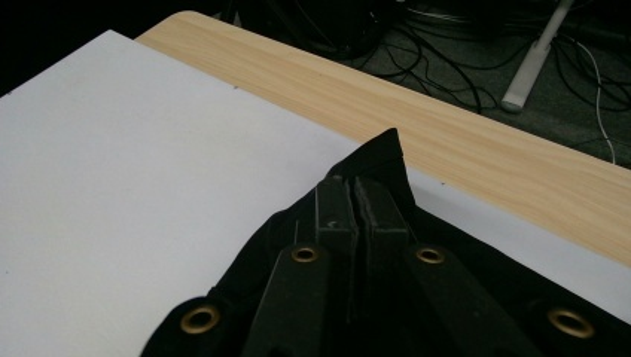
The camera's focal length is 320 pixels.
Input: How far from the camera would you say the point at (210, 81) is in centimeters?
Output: 31.1cm
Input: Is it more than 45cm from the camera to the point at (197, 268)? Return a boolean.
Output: false
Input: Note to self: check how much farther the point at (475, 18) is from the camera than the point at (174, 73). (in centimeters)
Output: 97.6cm
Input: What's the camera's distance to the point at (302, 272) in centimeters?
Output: 6.3cm
